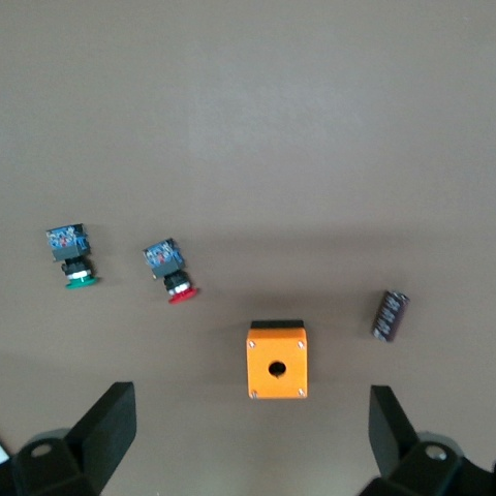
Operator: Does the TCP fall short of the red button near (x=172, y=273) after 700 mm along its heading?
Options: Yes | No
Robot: No
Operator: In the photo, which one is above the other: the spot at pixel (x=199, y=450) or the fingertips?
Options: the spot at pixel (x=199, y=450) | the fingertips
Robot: the fingertips
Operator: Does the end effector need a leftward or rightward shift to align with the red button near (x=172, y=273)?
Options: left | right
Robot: left
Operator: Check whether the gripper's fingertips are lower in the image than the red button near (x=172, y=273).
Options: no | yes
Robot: yes
